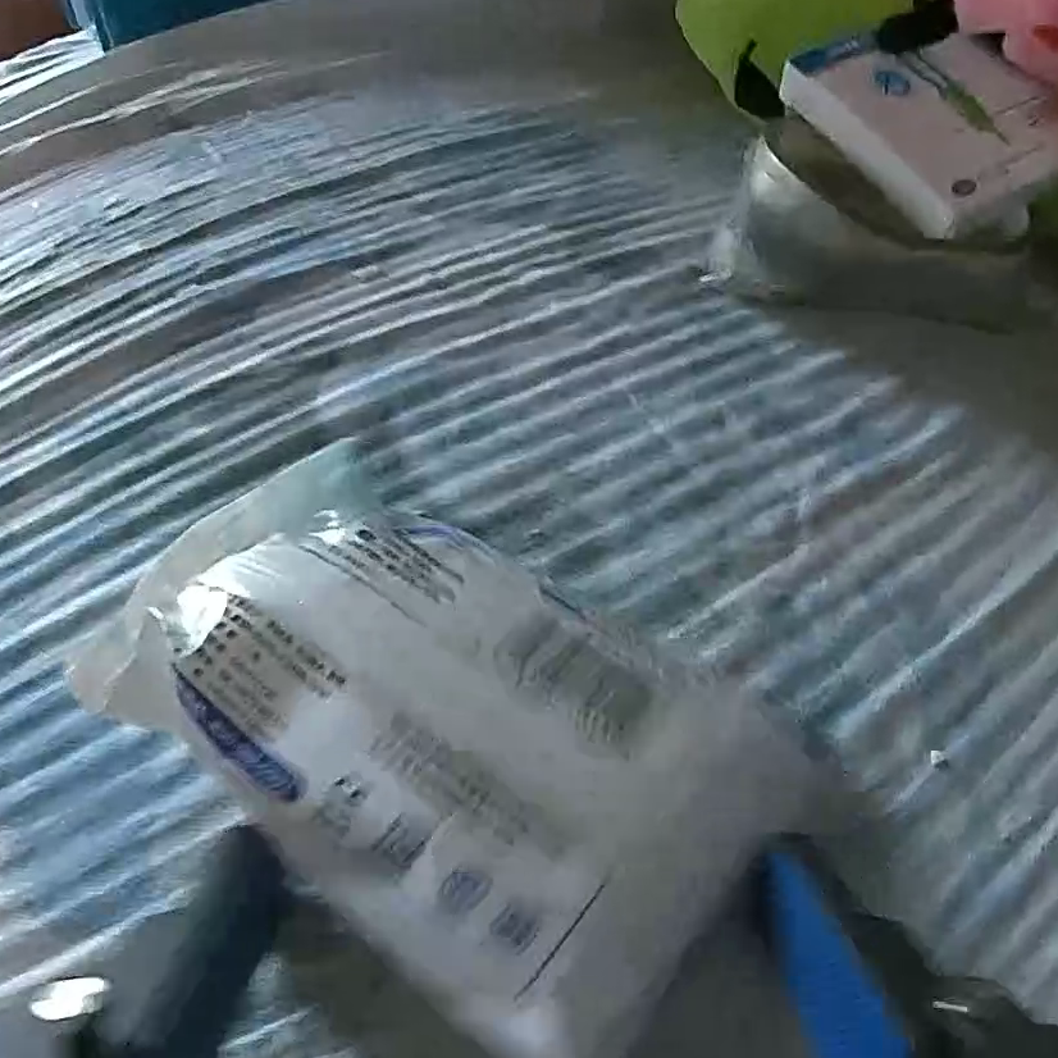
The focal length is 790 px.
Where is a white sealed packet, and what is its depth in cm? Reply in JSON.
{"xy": [437, 739], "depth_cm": 10.3}
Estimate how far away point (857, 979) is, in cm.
7.8
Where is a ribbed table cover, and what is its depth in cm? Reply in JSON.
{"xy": [256, 278], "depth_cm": 20.6}
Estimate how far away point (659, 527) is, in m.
0.157
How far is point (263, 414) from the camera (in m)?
0.175
